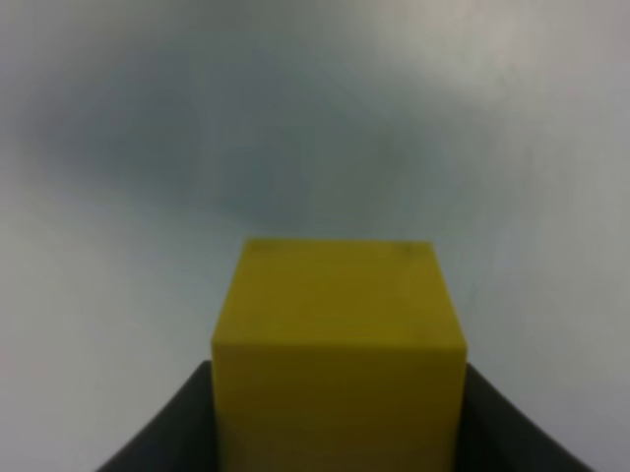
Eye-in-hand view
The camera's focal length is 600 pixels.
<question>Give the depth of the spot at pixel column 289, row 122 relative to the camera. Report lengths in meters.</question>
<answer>0.180 metres.</answer>
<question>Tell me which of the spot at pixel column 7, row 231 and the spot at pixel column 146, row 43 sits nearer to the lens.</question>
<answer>The spot at pixel column 146, row 43.</answer>
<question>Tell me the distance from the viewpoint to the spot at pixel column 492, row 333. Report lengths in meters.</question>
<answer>0.210 metres.</answer>
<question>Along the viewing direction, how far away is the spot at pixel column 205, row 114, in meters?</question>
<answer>0.179 metres.</answer>
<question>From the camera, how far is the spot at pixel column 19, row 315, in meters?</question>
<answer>0.213 metres.</answer>
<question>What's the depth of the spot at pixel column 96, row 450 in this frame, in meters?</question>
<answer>0.241 metres.</answer>
